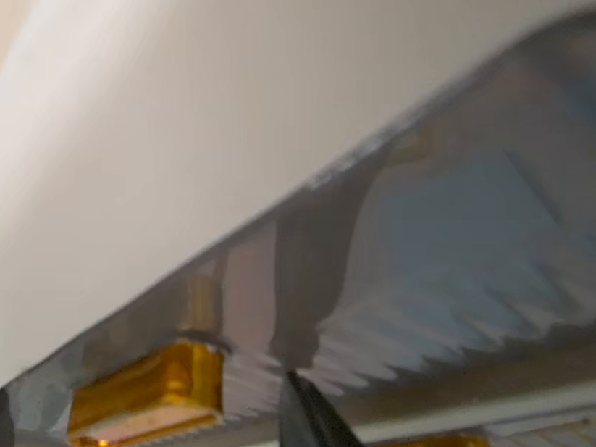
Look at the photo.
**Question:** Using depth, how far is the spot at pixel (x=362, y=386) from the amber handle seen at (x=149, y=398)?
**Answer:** Approximately 0.042 m.

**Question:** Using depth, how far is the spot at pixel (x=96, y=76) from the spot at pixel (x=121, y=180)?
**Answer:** Approximately 0.013 m.

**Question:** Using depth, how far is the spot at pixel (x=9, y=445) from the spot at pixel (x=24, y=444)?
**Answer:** Approximately 0.044 m.

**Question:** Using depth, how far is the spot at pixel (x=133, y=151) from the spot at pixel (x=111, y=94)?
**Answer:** Approximately 0.007 m.

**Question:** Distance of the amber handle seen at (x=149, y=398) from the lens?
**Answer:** Approximately 0.087 m.

